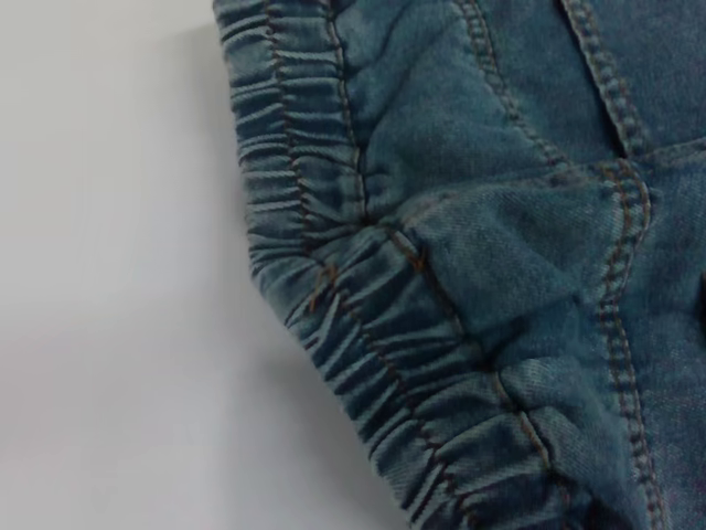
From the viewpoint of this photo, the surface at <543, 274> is 10.1 in away.
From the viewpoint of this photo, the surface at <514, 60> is 12.0 in away.
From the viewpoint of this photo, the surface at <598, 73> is 11.8 in away.
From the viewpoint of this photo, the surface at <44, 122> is 12.5 in away.
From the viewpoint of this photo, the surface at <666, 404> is 10.5 in away.
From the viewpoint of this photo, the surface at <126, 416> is 10.9 in away.
